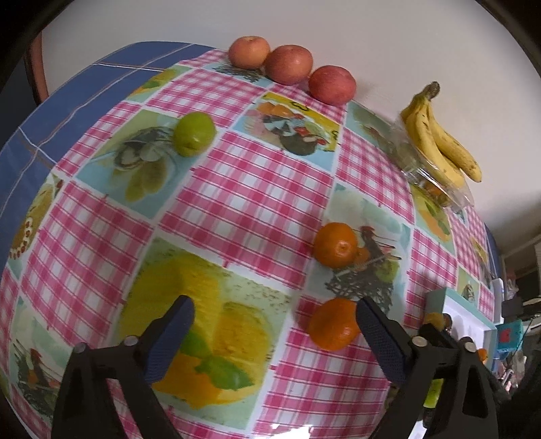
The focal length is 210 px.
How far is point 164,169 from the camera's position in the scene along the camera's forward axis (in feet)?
0.533

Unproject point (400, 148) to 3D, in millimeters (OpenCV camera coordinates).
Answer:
(186, -132, 244)

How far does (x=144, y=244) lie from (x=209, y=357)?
9.5cm

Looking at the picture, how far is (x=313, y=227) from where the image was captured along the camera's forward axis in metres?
0.184

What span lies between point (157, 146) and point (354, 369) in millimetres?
279

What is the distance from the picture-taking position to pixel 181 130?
146mm

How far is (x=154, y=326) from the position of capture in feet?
0.247

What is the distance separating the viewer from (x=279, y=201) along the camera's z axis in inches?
7.20

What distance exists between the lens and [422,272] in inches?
8.17

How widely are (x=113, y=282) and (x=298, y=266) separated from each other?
147mm

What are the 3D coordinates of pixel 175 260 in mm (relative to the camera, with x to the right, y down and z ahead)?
(-71, 17, 139)

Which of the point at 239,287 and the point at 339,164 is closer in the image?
the point at 239,287

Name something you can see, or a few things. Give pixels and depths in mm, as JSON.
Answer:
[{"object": "green round apple", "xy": [194, 133], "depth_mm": 149}]

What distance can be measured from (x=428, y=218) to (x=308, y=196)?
7.91 inches

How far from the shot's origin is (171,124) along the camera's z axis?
182mm

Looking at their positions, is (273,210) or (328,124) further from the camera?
(328,124)

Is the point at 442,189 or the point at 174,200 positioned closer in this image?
the point at 174,200

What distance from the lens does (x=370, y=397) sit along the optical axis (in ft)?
0.450
